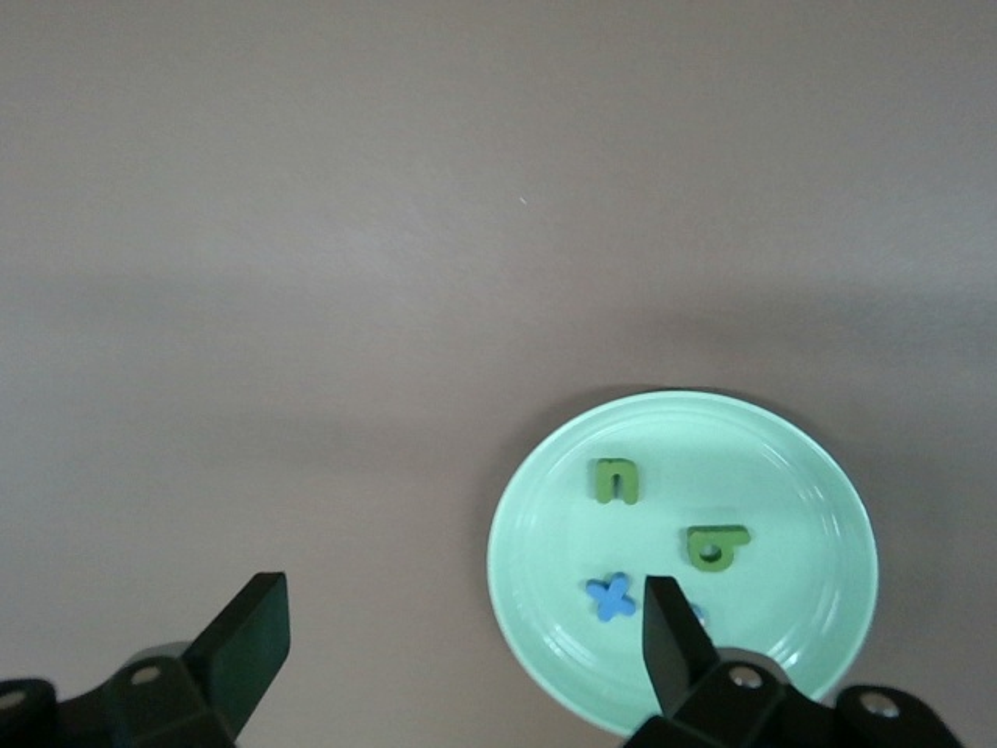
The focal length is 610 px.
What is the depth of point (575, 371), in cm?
33.7
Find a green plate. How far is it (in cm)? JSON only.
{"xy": [722, 463], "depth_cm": 32.6}
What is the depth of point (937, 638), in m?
0.327
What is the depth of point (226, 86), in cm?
34.4
